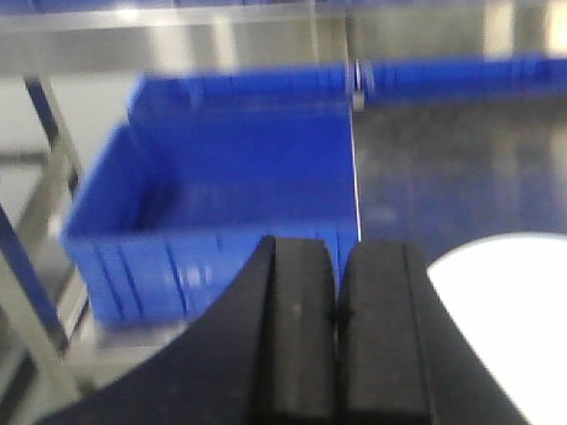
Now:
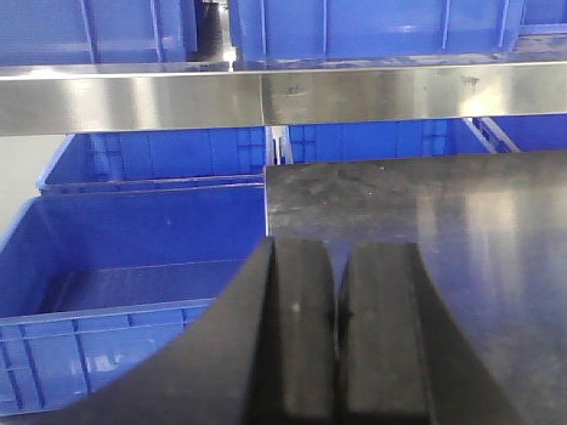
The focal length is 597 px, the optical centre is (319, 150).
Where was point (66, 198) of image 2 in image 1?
[153, 122]
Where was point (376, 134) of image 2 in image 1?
hidden
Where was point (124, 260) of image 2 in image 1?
[210, 180]
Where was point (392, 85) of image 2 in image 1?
[492, 16]
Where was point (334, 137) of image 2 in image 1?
hidden
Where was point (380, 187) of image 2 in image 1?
[474, 130]
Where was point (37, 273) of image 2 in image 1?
[130, 192]
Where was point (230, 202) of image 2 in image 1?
[311, 125]
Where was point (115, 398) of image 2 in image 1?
on the gripper
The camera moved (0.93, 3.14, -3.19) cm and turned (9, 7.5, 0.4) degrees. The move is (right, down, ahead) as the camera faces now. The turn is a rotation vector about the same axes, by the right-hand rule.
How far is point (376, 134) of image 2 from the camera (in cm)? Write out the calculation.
Match in image 1: hidden, so can't triangulate
Depth: about 138.0 cm
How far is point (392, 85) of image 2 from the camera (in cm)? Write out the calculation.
Match in image 1: (492, 16)
Lens distortion: small
Without the rotation = (492, 16) rotated by (-9, -7.5, -0.4) degrees = (406, 114)
Disparity in y = 114 - 85 = 29 px
Pixels from centre = 114 - 150 = -36 px
Depth = (focal length * move down - pixels from centre * move ahead) / disparity = (597 * 3.14 - (-36) * (-3.19)) / 29 = (1874.58 - 114.84) / 29 = 1759.74 / 29 = 60.7 cm
